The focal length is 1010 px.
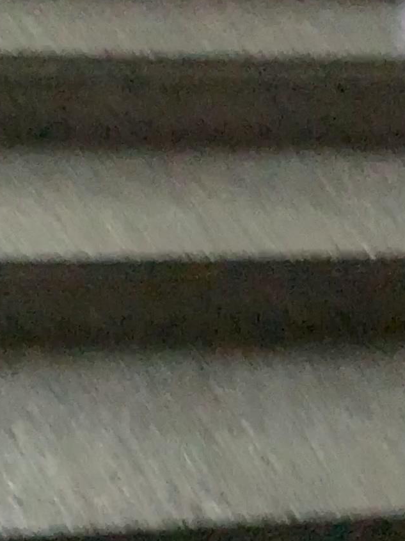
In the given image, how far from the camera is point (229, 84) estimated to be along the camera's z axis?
1.53 m

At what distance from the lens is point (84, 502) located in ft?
3.77

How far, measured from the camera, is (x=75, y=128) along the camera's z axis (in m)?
1.51

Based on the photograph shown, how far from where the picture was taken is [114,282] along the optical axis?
1348 millimetres

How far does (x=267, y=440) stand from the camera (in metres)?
1.24

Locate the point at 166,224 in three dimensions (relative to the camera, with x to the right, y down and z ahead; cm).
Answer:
(-5, -6, 137)

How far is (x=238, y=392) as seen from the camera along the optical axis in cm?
132

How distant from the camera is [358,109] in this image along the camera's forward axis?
1.59 meters

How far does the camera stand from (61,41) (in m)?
1.49

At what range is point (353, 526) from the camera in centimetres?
122
